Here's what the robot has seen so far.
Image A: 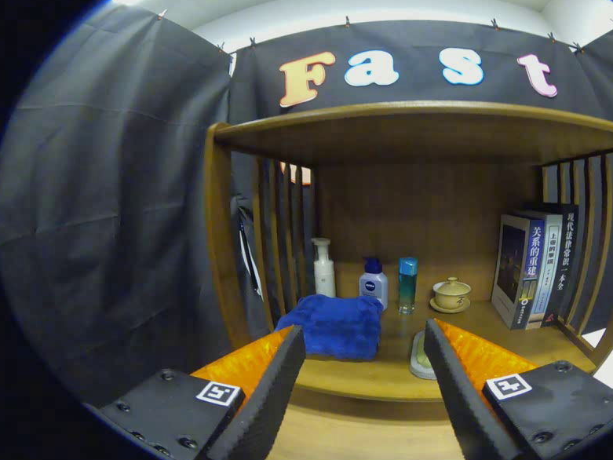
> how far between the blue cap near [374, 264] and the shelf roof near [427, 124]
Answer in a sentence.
distance from the blue cap near [374, 264] to the shelf roof near [427, 124] is roughly 36.7 cm
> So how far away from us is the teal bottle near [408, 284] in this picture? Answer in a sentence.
The camera's distance to the teal bottle near [408, 284] comes out to 50.2 cm.
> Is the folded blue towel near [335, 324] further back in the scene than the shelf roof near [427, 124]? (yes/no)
Yes.
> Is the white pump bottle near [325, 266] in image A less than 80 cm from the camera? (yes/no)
Yes.
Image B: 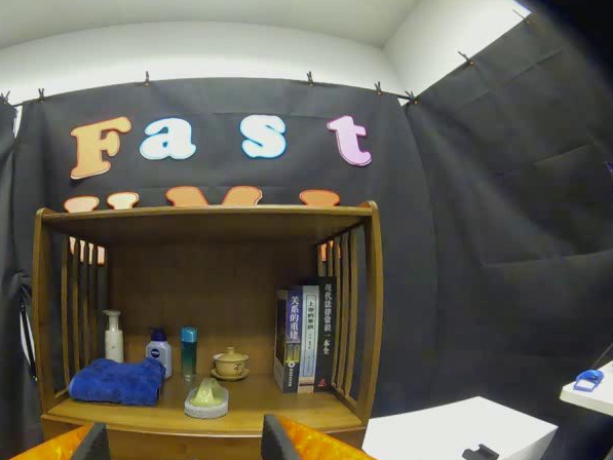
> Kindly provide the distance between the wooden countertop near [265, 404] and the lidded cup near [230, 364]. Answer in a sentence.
The distance of the wooden countertop near [265, 404] from the lidded cup near [230, 364] is about 17.7 cm.
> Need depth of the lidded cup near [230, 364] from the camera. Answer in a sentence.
The range from the camera to the lidded cup near [230, 364] is 70.7 cm.
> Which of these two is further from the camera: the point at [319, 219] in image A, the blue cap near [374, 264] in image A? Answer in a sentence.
Between the blue cap near [374, 264] in image A and the point at [319, 219] in image A, the one that lies farther from the camera is the point at [319, 219] in image A.
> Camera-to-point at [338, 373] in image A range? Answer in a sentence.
The scene depth at the point at [338, 373] in image A is 33.3 cm.
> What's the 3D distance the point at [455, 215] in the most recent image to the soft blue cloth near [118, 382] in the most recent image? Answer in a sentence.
The estimated distance from the soft blue cloth near [118, 382] in the most recent image to the point at [455, 215] in the most recent image is 150.6 cm.
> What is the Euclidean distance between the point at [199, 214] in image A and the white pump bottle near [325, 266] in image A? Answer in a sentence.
The Euclidean distance from the point at [199, 214] in image A to the white pump bottle near [325, 266] in image A measures 71.6 cm.
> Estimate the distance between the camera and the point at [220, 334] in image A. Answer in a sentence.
The scene depth at the point at [220, 334] in image A is 104.9 cm.
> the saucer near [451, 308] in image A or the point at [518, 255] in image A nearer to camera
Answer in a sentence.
Looking at the saucer near [451, 308] in image A and the point at [518, 255] in image A, what sits nearer the lens is the point at [518, 255] in image A.
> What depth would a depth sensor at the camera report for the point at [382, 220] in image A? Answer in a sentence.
The image puts the point at [382, 220] in image A at a depth of 58.4 cm.
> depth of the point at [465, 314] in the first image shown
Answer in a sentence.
The image puts the point at [465, 314] in the first image shown at a depth of 45.9 cm.
